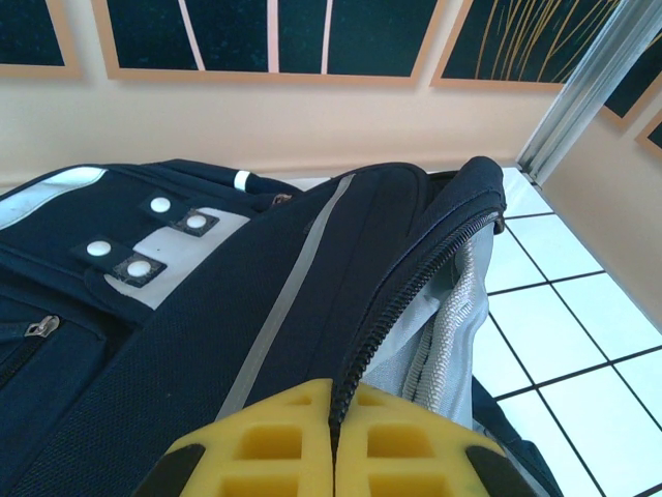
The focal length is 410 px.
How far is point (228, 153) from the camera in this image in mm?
475

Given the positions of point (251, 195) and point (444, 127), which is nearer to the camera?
point (251, 195)

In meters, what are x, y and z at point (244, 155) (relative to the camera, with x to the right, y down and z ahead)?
(-0.100, -0.112, 0.484)

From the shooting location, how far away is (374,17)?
409 mm

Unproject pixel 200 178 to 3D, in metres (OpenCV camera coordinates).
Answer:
(-0.119, -0.067, 0.377)

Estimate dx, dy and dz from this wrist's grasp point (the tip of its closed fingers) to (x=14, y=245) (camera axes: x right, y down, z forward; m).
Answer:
(-0.227, -0.038, 0.198)

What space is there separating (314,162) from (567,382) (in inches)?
14.51

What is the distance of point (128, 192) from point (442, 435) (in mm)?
350

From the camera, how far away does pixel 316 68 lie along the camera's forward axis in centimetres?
43.1

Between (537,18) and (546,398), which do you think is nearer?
(546,398)

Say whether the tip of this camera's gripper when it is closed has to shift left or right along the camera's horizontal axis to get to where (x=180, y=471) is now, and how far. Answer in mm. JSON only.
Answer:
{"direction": "left", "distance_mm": 23}

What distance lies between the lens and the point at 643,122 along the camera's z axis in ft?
1.688

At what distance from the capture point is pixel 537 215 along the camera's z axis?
54.1cm

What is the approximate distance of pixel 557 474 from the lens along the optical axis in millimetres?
322

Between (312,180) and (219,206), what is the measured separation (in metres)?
0.166

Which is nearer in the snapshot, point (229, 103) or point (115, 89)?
point (115, 89)

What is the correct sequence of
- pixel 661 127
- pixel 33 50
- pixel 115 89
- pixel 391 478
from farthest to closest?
pixel 661 127 → pixel 115 89 → pixel 33 50 → pixel 391 478

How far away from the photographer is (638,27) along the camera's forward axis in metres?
0.493

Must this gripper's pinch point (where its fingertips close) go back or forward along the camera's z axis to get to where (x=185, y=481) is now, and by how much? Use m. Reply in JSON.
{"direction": "back", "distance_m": 0.038}

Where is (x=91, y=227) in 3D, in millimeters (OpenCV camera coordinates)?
(-186, -18, 318)

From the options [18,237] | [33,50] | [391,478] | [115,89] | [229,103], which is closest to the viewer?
[391,478]

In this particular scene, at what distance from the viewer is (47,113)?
1.238 ft

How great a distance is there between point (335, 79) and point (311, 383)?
1.380ft

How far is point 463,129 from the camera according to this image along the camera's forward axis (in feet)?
1.869

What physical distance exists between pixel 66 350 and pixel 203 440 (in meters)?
0.246

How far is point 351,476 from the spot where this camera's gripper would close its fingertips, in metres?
0.037

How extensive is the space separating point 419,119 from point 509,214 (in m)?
0.170
